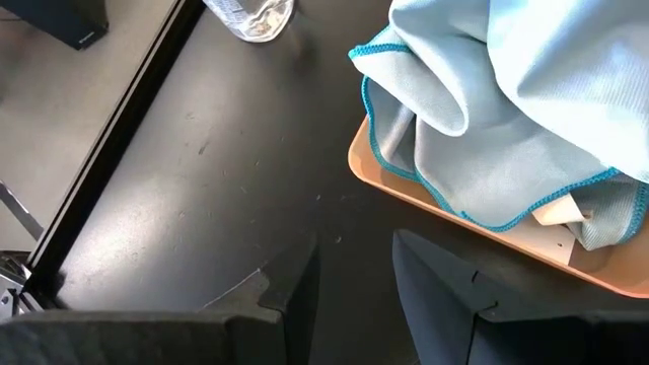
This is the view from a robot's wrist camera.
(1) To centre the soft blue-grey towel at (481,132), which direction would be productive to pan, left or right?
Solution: right
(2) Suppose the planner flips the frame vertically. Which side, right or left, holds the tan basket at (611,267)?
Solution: right
